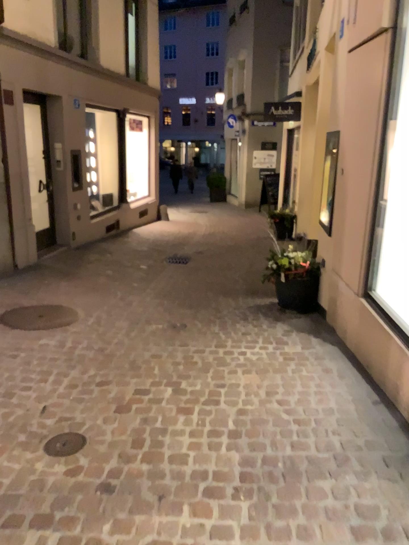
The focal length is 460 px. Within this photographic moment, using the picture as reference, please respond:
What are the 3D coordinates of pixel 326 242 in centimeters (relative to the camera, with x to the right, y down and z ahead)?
(114, -22, 425)

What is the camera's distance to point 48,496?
74.8 inches

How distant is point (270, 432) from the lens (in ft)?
7.59

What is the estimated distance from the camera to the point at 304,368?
3055 millimetres

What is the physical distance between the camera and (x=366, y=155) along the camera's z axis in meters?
3.28

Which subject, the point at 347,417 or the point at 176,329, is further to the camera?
the point at 176,329

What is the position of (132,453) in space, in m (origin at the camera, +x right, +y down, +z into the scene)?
(-0.34, 0.89, 2.18)

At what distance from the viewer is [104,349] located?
3455mm

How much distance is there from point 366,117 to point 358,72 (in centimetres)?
35

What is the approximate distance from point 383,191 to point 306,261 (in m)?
1.47

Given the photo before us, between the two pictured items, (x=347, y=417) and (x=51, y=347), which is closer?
(x=347, y=417)

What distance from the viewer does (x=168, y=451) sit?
2186 millimetres

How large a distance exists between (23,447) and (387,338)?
205cm

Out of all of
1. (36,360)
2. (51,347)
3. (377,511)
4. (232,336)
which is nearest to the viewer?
(377,511)

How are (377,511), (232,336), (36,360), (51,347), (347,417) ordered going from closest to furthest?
(377,511) < (347,417) < (36,360) < (51,347) < (232,336)

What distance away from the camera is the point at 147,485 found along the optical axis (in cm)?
196

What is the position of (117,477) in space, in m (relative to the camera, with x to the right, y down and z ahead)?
(-0.38, 0.93, 2.02)

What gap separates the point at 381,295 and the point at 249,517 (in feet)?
6.46

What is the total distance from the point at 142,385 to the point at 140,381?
66 millimetres

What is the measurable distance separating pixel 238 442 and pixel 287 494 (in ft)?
1.33

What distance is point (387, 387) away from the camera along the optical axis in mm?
2611

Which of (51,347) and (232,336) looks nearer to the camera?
(51,347)

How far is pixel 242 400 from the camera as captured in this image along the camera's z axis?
265cm
